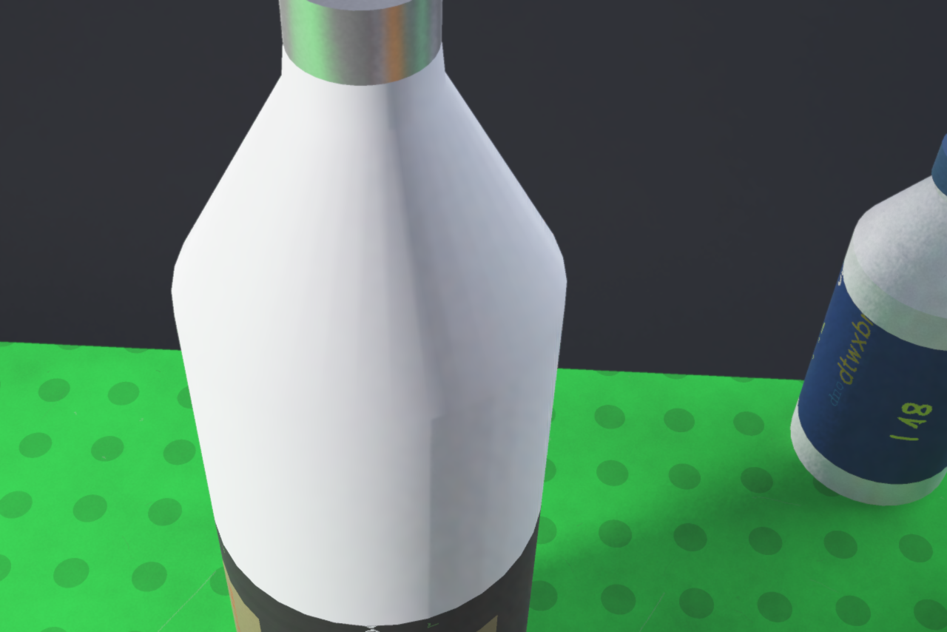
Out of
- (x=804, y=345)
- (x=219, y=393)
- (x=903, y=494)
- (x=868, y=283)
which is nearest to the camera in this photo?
(x=219, y=393)

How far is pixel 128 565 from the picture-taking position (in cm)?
50.5

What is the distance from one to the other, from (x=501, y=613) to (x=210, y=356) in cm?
11.9

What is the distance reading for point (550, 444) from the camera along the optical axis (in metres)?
0.553

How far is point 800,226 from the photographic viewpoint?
171.4cm

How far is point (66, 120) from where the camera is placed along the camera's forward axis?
71.59 inches

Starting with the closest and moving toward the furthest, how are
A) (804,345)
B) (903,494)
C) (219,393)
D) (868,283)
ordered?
(219,393), (868,283), (903,494), (804,345)

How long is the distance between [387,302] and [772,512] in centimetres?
32.4

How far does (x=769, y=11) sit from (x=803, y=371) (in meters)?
0.769

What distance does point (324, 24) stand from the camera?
0.227 metres

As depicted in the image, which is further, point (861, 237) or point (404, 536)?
point (861, 237)

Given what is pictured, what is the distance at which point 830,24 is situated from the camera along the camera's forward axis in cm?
204.6

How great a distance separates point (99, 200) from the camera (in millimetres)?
1705

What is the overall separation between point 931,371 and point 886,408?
0.088ft

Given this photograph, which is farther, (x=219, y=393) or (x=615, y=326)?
(x=615, y=326)

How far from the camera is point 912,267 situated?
45.8 cm

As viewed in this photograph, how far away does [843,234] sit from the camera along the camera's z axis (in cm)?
170.5

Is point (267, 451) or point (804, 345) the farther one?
point (804, 345)

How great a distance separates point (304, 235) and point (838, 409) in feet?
1.057

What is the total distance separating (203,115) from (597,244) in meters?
0.599

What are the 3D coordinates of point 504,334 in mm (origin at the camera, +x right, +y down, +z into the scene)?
(6, 4, 266)

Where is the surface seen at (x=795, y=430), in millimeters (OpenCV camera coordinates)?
(138, 49, 553)

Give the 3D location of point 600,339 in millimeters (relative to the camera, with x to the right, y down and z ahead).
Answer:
(153, 28, 1562)
